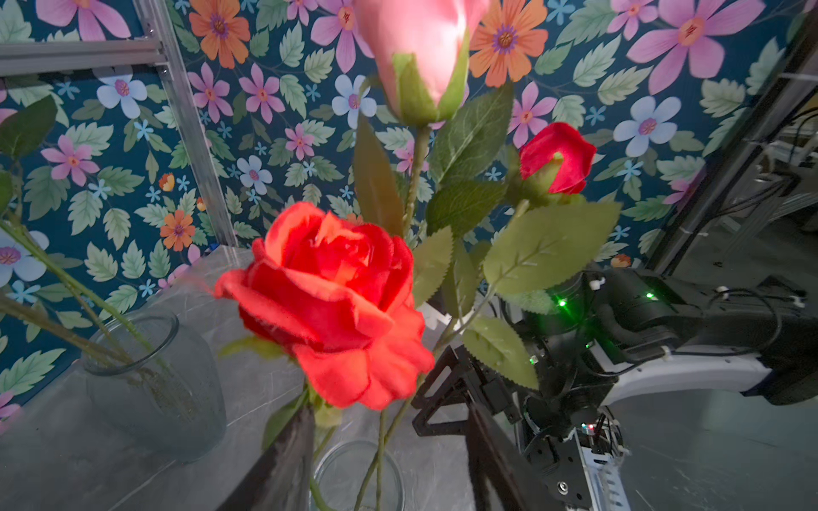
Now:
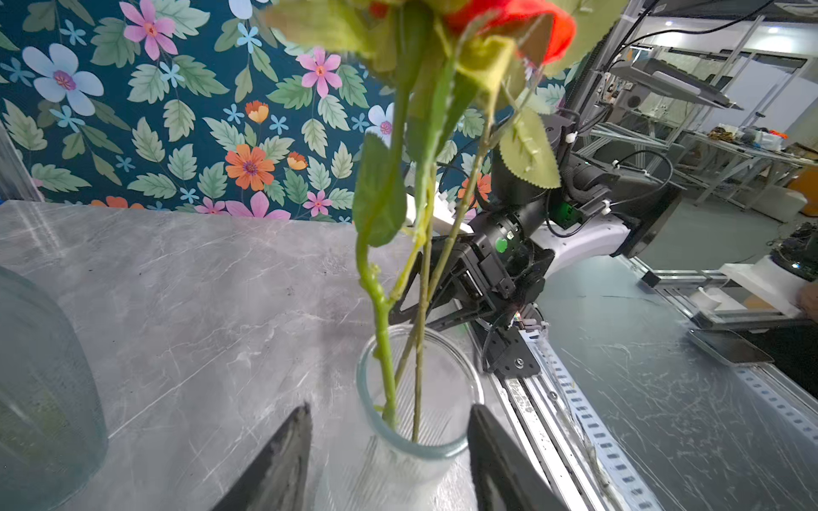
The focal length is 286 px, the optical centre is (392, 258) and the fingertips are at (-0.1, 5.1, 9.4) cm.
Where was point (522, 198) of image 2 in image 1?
[552, 328]
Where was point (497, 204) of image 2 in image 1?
[525, 325]
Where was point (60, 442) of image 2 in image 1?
[202, 418]
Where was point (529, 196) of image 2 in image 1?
[561, 327]
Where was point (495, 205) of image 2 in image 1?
[522, 325]
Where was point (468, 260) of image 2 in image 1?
[470, 381]
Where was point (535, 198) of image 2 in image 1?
[569, 329]
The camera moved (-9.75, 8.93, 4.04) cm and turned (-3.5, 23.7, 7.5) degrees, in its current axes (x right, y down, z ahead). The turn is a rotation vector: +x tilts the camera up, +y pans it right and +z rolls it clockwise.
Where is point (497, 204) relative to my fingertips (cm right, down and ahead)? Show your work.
Same point in image 1: (525, 325)
Lens distortion: small
With the camera's turn undone = (525, 325) rotated by (3.5, -23.7, -7.5) degrees = (403, 292)
Parallax in x = 403 - 497 = -94 px
Pixels from centre = 403 - 392 = 11 px
Depth = (focal length * move right - pixels from centre * move ahead) / parallax = (286 * (-9.75) - 11 * 4.04) / (-94) = (-2788.5 - 44.44) / (-94) = -2832.94 / (-94) = 30.1 cm
Right of the camera ~ 11.1 cm
Down from the camera ~ -5.4 cm
From the fingertips = (right, down, depth) - fingertips = (11.1, -5.4, 30.1) - (-0.1, 5.1, 9.4) = (11.2, -10.5, 20.7) cm
Between the fingers? no
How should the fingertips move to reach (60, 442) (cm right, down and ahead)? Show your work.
Same point in image 1: (202, 418)
Lens distortion: small, but non-square pixels can throw off triangulation
Depth ~ 19.7 cm
Right of the camera ~ -23.1 cm
Down from the camera ~ 12.0 cm
From the fingertips = (right, down, depth) - fingertips = (-23.1, 12.0, 19.7) - (-0.1, 5.1, 9.4) = (-23.0, 6.9, 10.3) cm
Between the fingers? no
